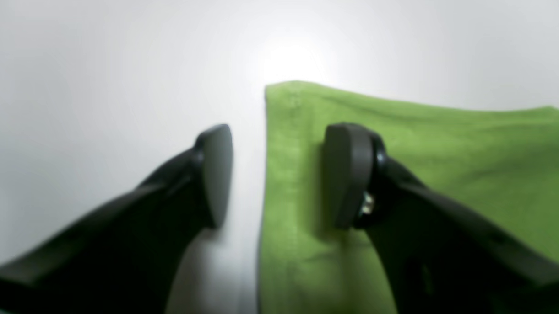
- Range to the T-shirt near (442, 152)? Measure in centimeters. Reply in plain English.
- 13.6 cm or so.
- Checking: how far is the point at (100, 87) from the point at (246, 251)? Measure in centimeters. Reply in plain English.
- Around 12.7 cm, point to point.
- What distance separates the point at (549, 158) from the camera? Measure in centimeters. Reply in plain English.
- The camera is 13.6 cm from the point at (549, 158).
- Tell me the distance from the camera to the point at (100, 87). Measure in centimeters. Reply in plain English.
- It's roughly 14.5 cm from the lens.
